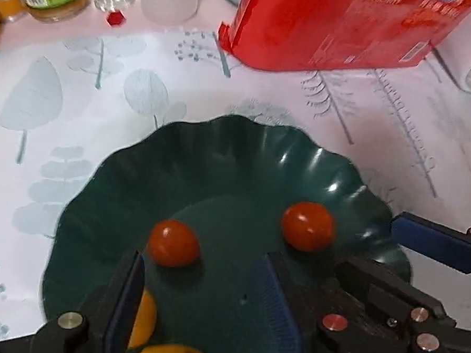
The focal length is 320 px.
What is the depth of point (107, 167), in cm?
19.7
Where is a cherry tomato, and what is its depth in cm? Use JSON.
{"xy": [306, 222], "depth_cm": 19.2}
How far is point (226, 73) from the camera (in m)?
0.280
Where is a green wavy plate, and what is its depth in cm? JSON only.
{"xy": [227, 177], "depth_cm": 22.3}
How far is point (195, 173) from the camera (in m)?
0.220
